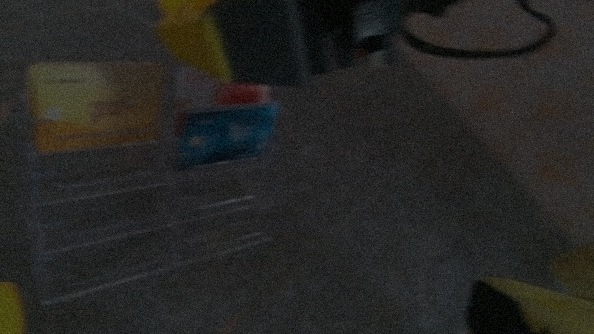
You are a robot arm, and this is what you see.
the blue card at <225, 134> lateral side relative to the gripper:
left
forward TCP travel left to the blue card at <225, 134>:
256mm
